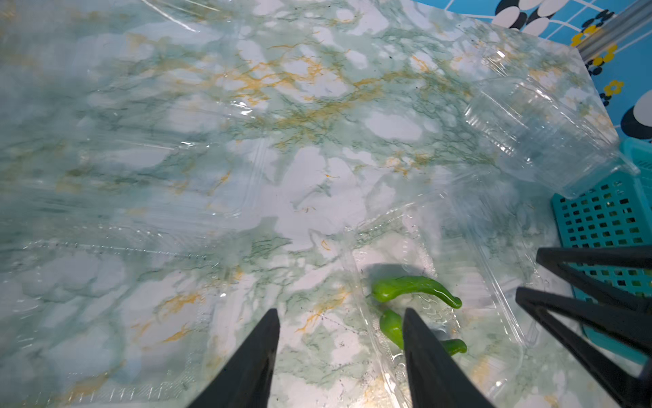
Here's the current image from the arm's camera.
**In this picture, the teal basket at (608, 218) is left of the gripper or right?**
right

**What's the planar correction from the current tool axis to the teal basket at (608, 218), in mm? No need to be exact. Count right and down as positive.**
[332, 67]

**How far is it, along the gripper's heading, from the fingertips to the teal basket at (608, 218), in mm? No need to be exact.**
172

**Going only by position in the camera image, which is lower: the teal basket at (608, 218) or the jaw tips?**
the jaw tips

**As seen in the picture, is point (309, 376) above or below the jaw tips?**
below

